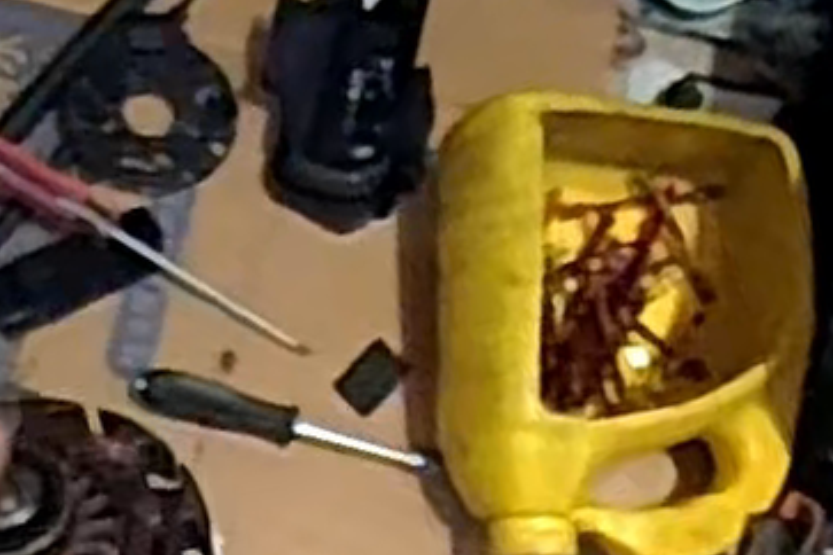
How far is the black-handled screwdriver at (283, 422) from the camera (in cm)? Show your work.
Edges: (129, 383), (430, 459)
Physical size across the line of sight ≈ 15.7 cm
Size in pixels = √((430 − 129)² + (459 − 383)²) = 310 px
Focal length ≈ 1710 px
Distance = focal length × physical size ÷ size in pixels = 1710 × 15.7 ÷ 310 = 86.6 cm
